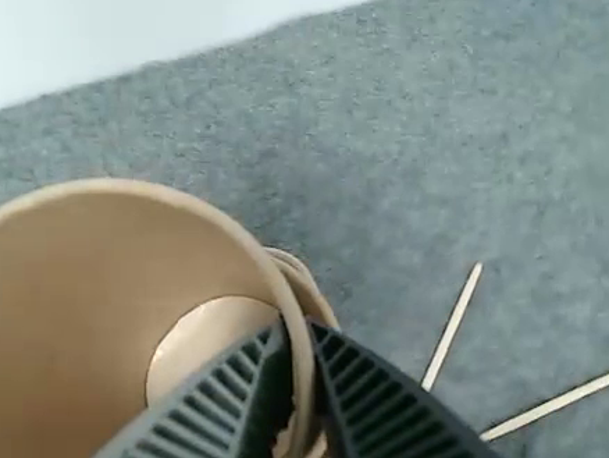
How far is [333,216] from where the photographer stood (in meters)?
0.40

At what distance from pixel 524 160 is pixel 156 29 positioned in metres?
0.26

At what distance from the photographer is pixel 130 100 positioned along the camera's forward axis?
0.43 metres

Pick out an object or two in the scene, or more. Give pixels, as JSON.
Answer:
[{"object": "paper cup", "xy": [50, 329]}]

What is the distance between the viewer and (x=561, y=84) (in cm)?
47.0

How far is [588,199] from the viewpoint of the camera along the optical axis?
1.381ft

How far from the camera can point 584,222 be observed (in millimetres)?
412

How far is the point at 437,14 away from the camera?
19.48 inches

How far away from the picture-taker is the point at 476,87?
0.46 m

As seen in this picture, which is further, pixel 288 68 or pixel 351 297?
pixel 288 68

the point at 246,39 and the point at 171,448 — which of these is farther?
the point at 246,39

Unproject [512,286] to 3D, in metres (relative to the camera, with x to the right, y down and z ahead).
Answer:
(0.130, 0.036, 0.384)

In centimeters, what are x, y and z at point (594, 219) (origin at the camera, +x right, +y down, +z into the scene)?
(19.6, -0.7, 41.4)

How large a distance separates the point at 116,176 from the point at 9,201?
0.06 m

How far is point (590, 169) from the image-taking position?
43.4 cm

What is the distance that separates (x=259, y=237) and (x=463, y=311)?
0.435 ft

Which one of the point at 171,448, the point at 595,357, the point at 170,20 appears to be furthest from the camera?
the point at 170,20

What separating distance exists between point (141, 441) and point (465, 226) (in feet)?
1.10
